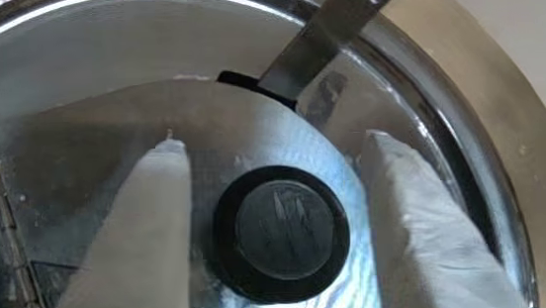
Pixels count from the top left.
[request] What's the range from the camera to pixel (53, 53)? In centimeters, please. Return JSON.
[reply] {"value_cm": 23.0}
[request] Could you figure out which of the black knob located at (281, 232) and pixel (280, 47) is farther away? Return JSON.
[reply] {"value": "pixel (280, 47)"}
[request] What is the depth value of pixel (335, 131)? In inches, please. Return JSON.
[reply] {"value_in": 9.4}
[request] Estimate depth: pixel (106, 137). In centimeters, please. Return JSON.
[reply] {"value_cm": 22.1}
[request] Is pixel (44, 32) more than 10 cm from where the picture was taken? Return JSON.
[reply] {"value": true}
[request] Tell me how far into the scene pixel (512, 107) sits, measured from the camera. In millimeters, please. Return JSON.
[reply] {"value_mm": 253}
